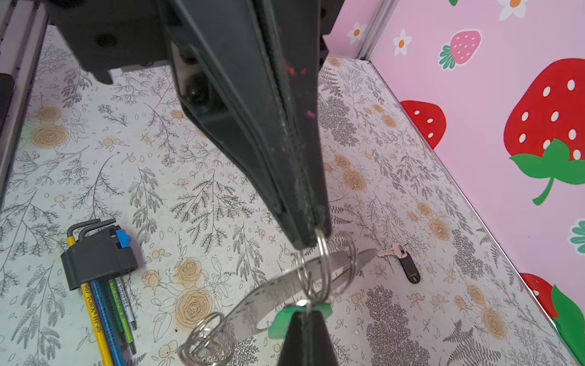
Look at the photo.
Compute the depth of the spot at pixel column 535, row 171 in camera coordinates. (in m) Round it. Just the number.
0.48
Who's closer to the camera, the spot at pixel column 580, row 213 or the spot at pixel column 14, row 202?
spot at pixel column 14, row 202
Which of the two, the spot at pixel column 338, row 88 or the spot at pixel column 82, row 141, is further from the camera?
spot at pixel column 338, row 88
